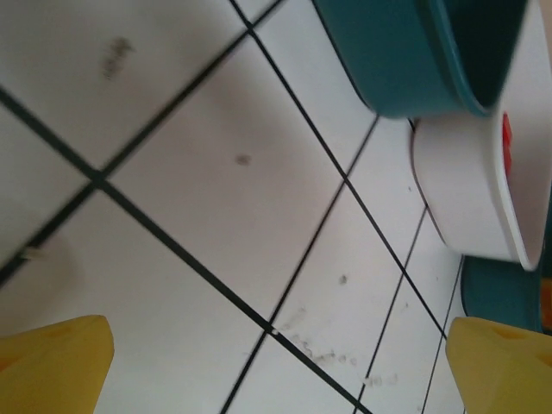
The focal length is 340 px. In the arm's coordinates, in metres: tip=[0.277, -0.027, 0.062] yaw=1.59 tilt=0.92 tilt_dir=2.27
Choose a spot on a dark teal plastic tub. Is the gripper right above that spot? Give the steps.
Dark teal plastic tub: pixel (418, 58)
Going straight down, the gripper lands at: (180, 304)
Gap right in the picture ≈ 0.101 m
Gap up in the picture ≈ 0.115 m
Picture right, in the arm's axes = (cos(yaw), sin(yaw)) = (cos(1.59), sin(1.59)) = (-0.019, 1.000)
Picture up, in the arm's axes = (-sin(yaw), cos(yaw)) = (-1.000, -0.019)
Move = gap right × picture right + gap up × picture up = 0.101 × (-0.019, 1.000) + 0.115 × (-1.000, -0.019) = (-0.117, 0.099) m
Target = tip + move = (0.277, -0.027) + (-0.117, 0.099) = (0.160, 0.072) m
Distance to move = √((-0.117)² + 0.099²) = 0.153 m
Lined up (within 0.02 m)? 0.153 ≥ 0.02, so no
